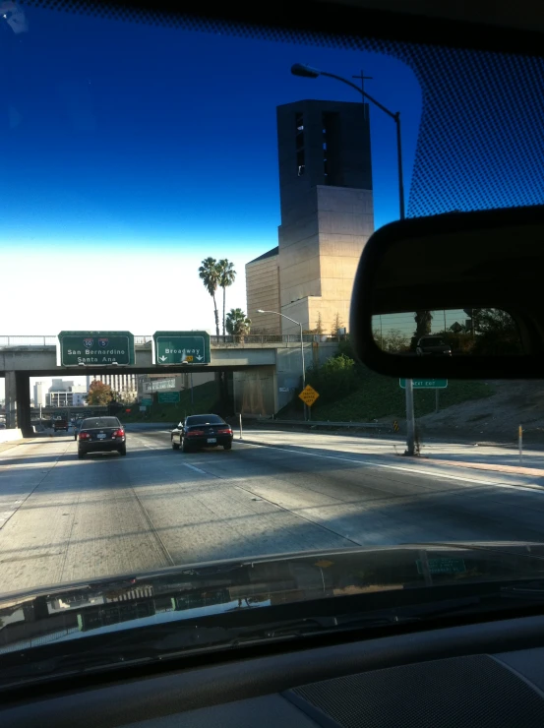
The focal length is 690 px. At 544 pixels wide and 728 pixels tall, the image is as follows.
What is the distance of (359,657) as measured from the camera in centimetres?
277

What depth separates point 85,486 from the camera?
54.1ft

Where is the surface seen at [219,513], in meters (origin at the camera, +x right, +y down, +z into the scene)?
(-0.86, 2.45, 11.34)

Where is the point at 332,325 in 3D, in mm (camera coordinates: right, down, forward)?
(4343, -2812, 49969)

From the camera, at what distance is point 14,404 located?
56.7 m

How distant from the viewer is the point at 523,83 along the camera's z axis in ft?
13.9

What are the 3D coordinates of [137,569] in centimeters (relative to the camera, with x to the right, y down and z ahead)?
(-147, 223, 752)

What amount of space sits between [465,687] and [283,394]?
58881 mm

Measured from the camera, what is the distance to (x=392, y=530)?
9273 millimetres

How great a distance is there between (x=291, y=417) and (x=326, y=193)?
3886cm

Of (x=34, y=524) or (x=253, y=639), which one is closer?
(x=253, y=639)

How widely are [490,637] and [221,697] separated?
1244 millimetres

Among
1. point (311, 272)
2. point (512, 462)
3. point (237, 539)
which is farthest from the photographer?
point (311, 272)

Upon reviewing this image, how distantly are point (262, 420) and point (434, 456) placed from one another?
42.3m

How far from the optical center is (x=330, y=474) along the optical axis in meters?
16.6

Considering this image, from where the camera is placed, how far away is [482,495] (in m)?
12.6

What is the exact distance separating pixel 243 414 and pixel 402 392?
28.3 meters

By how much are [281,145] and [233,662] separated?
808cm

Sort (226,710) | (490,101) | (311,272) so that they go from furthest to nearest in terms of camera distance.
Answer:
(311,272) → (490,101) → (226,710)

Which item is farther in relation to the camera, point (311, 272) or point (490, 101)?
point (311, 272)

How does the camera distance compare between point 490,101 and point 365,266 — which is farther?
point 490,101

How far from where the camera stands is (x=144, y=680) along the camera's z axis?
259cm

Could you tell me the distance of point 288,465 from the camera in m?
19.3
